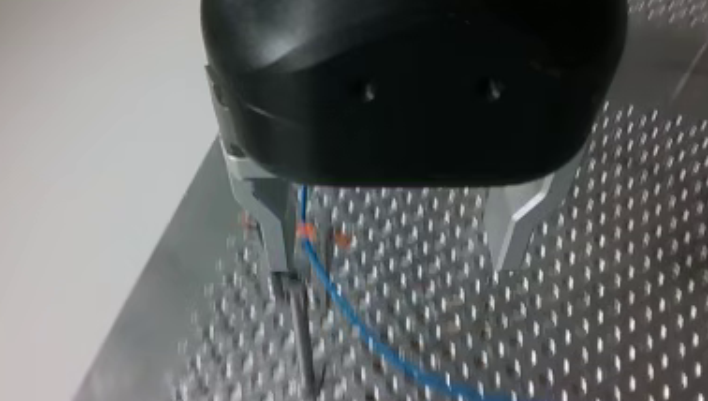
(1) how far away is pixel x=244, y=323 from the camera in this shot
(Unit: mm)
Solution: Close to 366 millimetres.
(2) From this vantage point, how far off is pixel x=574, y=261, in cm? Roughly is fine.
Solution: The camera is 40 centimetres from pixel x=574, y=261.
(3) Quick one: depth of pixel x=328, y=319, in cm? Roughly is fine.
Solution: Maybe 37 centimetres.
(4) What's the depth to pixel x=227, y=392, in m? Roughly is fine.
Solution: The depth is 0.34 metres.
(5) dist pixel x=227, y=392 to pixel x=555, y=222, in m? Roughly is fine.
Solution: roughly 0.26 metres
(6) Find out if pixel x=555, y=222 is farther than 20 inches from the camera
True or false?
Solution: false
